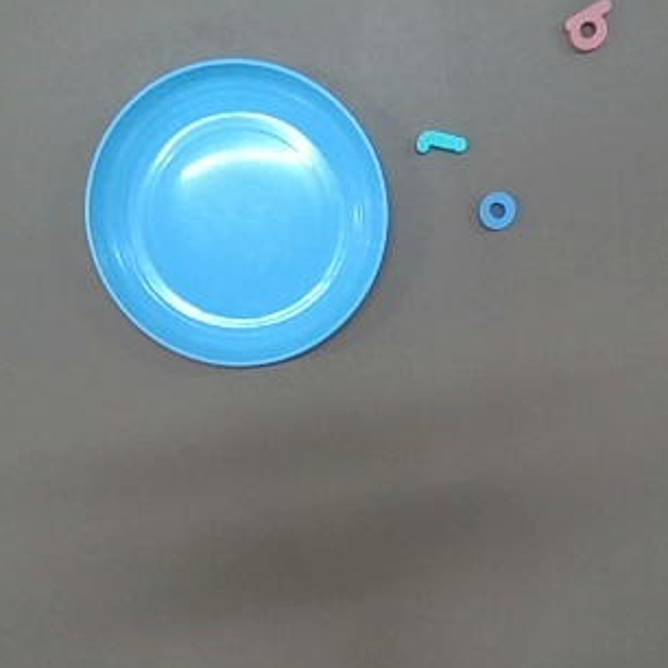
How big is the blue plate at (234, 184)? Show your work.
Physical span ~ 19.7 cm
Edge pixels: (237, 60), (237, 365)
Span in pixels = 365 - 60 = 305 px
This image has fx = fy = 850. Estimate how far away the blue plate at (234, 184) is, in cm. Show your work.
Distance = focal length * physical span / span in pixels = 850 * 19.7 / 305 = 54.9 cm
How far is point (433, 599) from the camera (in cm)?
63.1
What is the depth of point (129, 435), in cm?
60.2
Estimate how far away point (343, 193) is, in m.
0.566
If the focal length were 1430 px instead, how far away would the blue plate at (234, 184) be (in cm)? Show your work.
Distance = focal length * physical span / span in pixels = 1430 * 19.7 / 305 = 92.4 cm
